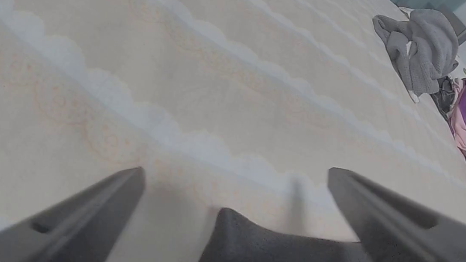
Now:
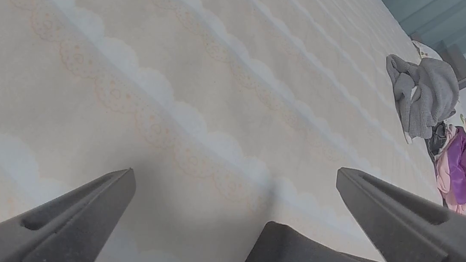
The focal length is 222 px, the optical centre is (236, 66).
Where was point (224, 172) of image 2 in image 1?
[157, 152]
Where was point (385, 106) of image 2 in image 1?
[380, 65]
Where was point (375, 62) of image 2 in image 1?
[360, 23]
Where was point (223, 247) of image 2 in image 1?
[165, 256]
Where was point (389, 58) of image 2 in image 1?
[375, 18]
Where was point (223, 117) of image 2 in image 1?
[155, 82]
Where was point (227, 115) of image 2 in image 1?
[161, 80]
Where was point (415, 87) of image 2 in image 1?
[409, 42]
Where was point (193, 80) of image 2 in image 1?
[113, 44]
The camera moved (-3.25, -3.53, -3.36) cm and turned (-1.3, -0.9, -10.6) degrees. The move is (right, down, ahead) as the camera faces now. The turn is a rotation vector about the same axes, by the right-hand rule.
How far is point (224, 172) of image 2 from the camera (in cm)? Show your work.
Match in image 1: (157, 152)
Lens distortion: too large to triangulate
Depth ≈ 12.7 cm
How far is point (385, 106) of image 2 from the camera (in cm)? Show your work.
Match in image 1: (380, 65)
Lens distortion: too large to triangulate
Depth ≈ 33.0 cm
